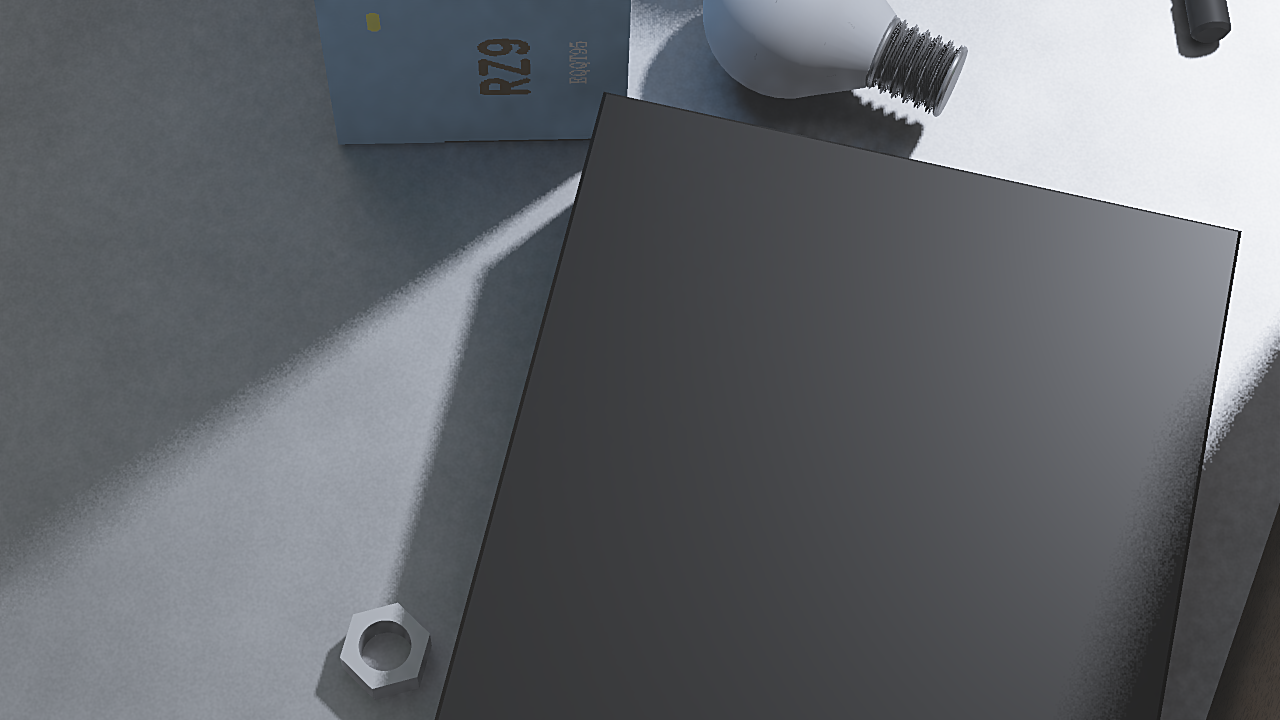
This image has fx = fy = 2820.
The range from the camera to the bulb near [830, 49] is 23.4 in.
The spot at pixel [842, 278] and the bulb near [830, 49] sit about 2.4 in from each other.
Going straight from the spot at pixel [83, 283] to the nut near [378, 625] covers 4.0 in.
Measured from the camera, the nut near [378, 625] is 22.3 in away.
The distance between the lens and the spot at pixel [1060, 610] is 21.0 in.
